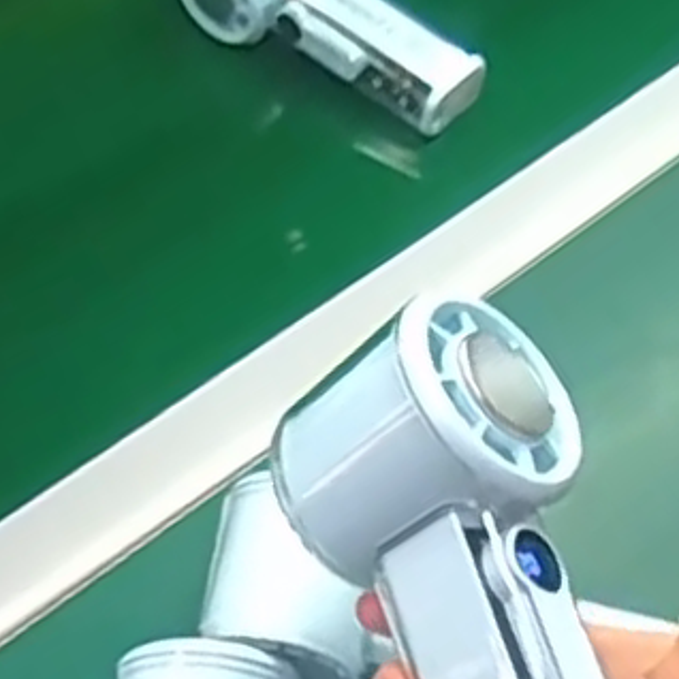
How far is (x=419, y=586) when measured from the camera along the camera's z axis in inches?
11.98

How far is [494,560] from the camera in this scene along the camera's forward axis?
0.296 m

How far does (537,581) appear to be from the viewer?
0.966 feet

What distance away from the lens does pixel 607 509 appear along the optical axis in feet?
1.617

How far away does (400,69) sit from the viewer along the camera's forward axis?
58.4cm

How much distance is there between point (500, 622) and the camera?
28.9cm

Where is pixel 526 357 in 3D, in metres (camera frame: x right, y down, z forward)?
(0.047, 0.004, 0.328)

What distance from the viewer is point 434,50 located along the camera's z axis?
0.586 meters

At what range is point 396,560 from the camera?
310 mm

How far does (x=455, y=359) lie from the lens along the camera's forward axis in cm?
30.6
